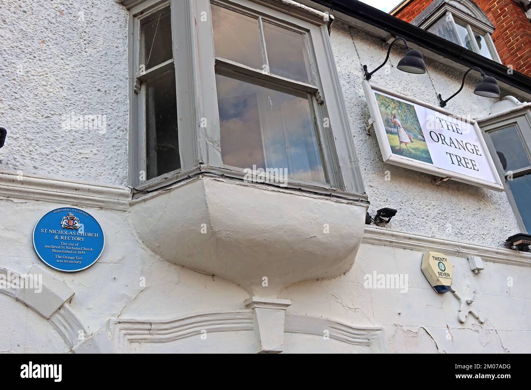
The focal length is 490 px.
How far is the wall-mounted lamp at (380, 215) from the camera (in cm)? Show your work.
Endpoints: (365, 215), (395, 215)
True span ~ 27.5 cm
Span in the image = 395 - 365 = 30 px
Depth = focal length * true span / span in the image = 490 * 27.5 / 30 = 449.2 cm
